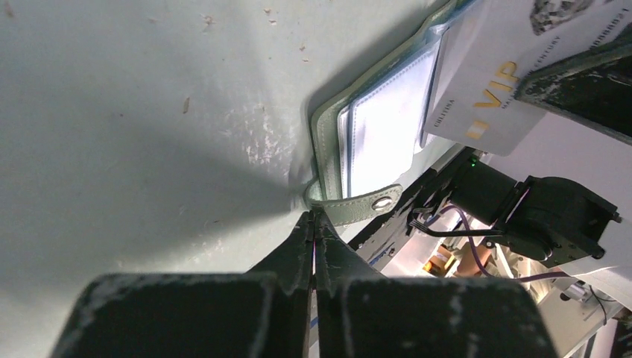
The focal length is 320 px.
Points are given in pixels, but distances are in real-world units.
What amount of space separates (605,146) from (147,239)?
0.703 metres

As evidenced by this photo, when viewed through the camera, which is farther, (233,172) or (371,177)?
(371,177)

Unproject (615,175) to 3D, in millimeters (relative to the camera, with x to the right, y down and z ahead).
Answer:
(501, -7, 534)

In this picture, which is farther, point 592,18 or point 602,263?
point 602,263

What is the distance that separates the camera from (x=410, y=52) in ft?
0.465

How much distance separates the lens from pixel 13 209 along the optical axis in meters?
0.062

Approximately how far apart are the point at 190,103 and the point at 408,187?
0.248m

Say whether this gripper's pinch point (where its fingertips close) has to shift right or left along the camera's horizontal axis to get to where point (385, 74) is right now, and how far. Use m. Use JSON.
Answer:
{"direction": "right", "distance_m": 0.030}

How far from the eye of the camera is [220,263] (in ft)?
0.417

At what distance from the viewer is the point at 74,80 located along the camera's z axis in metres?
0.059

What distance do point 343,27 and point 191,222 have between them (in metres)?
0.081

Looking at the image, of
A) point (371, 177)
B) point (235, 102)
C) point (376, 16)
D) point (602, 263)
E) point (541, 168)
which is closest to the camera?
point (235, 102)

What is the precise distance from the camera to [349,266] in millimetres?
86

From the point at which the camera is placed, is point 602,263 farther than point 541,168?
No

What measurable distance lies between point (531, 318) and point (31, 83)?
0.080m

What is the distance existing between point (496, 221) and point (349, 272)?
329 mm

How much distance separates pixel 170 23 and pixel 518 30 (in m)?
0.146

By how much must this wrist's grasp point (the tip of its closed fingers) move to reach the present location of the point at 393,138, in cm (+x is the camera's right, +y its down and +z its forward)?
(4.1, -4.1, 2.0)

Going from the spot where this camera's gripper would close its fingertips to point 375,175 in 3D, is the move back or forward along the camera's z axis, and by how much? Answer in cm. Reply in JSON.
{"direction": "forward", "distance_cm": 3.2}

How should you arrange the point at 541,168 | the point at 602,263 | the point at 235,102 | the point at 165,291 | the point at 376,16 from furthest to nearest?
1. the point at 541,168
2. the point at 602,263
3. the point at 376,16
4. the point at 235,102
5. the point at 165,291

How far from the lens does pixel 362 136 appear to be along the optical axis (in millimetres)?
142

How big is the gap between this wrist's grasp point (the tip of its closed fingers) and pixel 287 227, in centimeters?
1.4

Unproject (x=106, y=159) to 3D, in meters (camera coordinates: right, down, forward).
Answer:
(-0.047, -0.005, 0.071)

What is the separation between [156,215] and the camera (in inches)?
3.54

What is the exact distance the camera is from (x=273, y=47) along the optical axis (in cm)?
9.0

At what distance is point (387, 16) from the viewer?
0.406ft

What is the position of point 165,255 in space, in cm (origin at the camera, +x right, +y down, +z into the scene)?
(-4.8, 2.4, 10.1)
